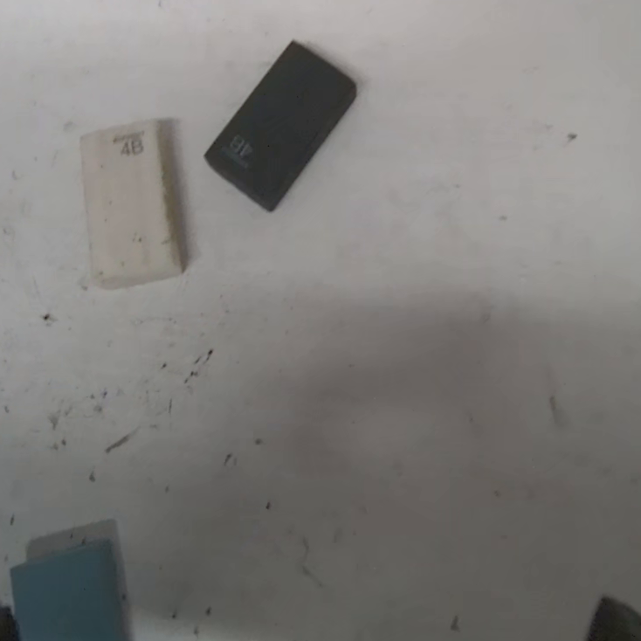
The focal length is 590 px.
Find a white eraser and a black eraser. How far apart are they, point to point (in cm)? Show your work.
White eraser: pixel (129, 189), depth ≈ 17.5 cm
Black eraser: pixel (292, 110), depth ≈ 17.7 cm
Difference across the image ≈ 5.3 cm
Depth difference = 17.7 − 17.5 = 0.2 cm
Distance = √(difference across the image² + depth difference²) = √(5.3² + 0.2²) = 5.3 cm
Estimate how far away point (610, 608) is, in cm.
9.1
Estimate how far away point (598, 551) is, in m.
0.15
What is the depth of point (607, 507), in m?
0.16
